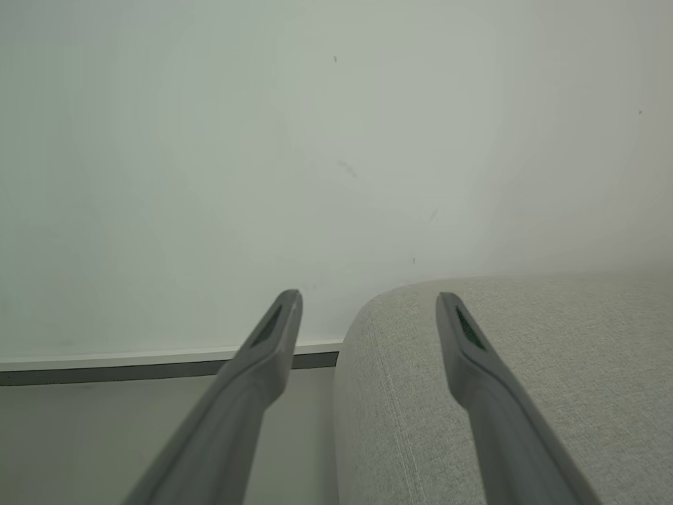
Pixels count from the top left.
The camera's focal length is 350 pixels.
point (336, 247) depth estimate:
0.648 m
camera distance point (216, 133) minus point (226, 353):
-0.147 m
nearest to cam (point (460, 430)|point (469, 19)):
point (460, 430)
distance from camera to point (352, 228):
0.635 m
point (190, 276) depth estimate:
0.654 m
